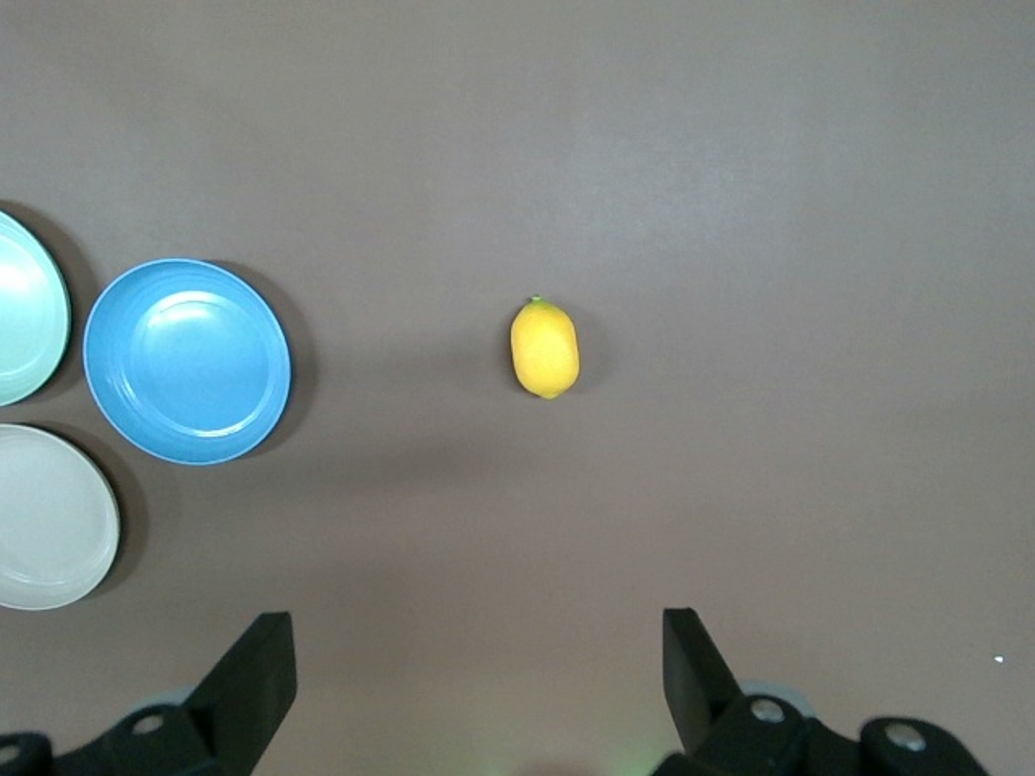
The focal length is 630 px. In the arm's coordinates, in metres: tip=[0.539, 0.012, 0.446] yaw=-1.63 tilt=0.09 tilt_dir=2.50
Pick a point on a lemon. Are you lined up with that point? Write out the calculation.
Lemon: pixel (544, 346)
Where the gripper would land: (526, 373)
Error right in the picture ≈ 0.016 m
Error up in the picture ≈ 0.024 m
Picture right, in the arm's axes = (cos(yaw), sin(yaw)) = (cos(-1.63), sin(-1.63)) = (-0.059, -0.998)
Picture up, in the arm's axes = (-sin(yaw), cos(yaw)) = (0.998, -0.059)
Move = error right × picture right + error up × picture up = 0.016 × (-0.059, -0.998) + 0.024 × (0.998, -0.059) = (0.023, -0.017) m
New position = tip + move = (0.539, 0.012) + (0.023, -0.017) = (0.562, -0.005) m
Distance to move = √(0.023² + (-0.017)²) = 0.029 m
Lined up (within 0.02 m)? 0.029 ≥ 0.02, so no
